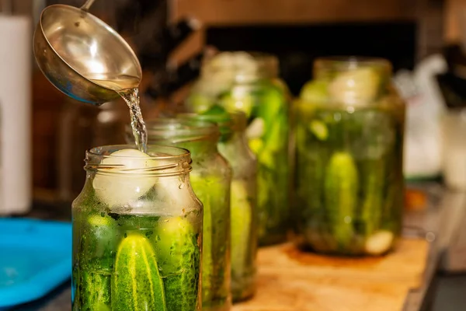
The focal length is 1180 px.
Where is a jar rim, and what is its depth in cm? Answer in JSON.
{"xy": [151, 162], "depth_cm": 89.2}
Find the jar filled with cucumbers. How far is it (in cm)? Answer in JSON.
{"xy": [349, 158], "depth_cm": 124.6}
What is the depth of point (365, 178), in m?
1.25
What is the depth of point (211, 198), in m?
1.02
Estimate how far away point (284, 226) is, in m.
1.33
